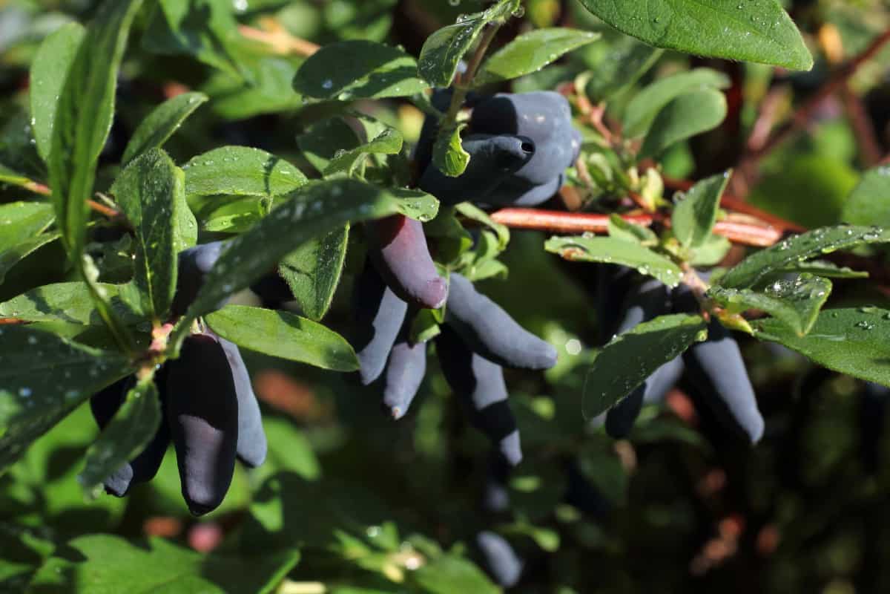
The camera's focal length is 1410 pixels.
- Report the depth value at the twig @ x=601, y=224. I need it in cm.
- around 24.3 cm
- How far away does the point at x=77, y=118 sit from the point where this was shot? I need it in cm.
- around 17.3 cm
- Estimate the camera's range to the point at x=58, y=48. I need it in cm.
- around 24.0 cm
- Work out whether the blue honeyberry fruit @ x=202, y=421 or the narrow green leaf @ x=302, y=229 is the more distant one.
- the blue honeyberry fruit
